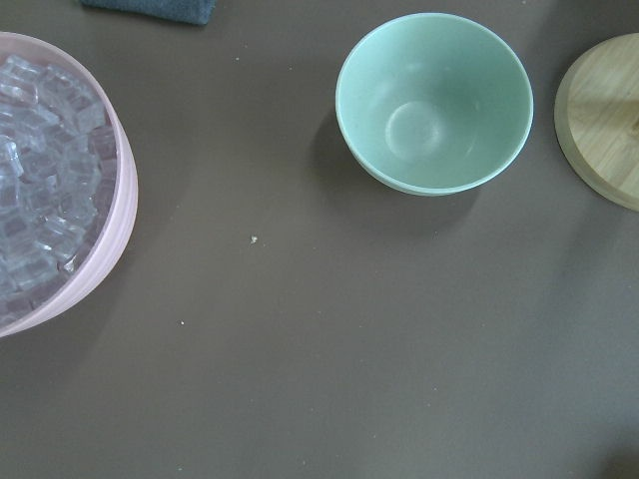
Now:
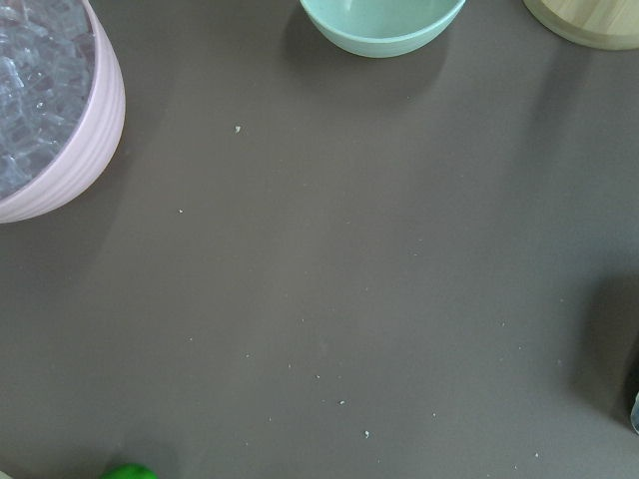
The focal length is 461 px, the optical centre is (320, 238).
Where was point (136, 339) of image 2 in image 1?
[118, 464]
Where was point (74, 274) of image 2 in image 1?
[56, 380]
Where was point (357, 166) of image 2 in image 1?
[377, 299]
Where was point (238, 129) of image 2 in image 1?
[254, 240]
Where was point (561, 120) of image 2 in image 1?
[588, 279]
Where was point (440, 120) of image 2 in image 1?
[467, 261]
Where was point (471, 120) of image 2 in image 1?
[498, 266]
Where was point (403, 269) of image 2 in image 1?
[415, 420]
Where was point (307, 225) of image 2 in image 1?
[317, 357]
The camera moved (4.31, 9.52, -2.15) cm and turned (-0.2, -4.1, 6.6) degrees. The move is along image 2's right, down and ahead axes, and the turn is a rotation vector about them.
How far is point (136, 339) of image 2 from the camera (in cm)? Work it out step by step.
Same point in image 1: (118, 464)
Lens distortion: small
With the camera's turn undone = (118, 464) rotated by (0.2, 4.1, -6.6) degrees = (183, 475)
Parallax in y = 475 - 339 = 136 px
Pixels from centre = 475 - 238 = 237 px
Depth = (focal length * move down - pixels from centre * move ahead) / parallax = (461 * 9.52 - 237 * (-2.15)) / 136 = (4388.72 - (-509.55)) / 136 = 4898.27 / 136 = 36.0 cm
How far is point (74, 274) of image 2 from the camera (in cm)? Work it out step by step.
Same point in image 1: (56, 380)
Lens distortion: small
With the camera's turn undone = (56, 380) rotated by (0.2, 4.1, -6.6) degrees = (115, 400)
Parallax in y = 400 - 274 = 126 px
Pixels from centre = 400 - 238 = 162 px
Depth = (focal length * move down - pixels from centre * move ahead) / parallax = (461 * 9.52 - 162 * (-2.15)) / 126 = (4388.72 - (-348.3)) / 126 = 4737.02 / 126 = 37.6 cm
